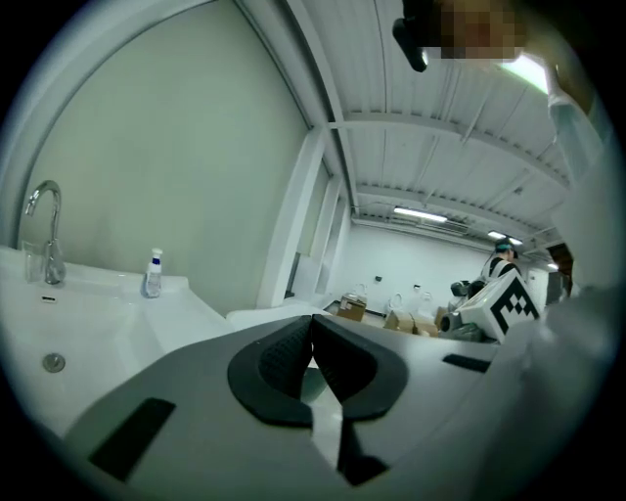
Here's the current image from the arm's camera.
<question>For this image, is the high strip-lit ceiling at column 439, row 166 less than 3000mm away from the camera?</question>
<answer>yes</answer>
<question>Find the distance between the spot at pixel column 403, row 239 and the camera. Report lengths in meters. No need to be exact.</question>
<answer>It's roughly 3.43m from the lens.</answer>
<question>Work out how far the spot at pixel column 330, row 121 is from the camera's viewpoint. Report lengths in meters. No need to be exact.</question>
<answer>1.39m from the camera.</answer>
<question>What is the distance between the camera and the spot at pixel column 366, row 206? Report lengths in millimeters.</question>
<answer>Its depth is about 3408mm.</answer>
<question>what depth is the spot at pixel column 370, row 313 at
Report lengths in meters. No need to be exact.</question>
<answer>3.34m, roughly.</answer>
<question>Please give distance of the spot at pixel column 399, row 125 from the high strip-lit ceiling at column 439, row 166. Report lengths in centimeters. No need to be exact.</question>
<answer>About 102cm apart.</answer>
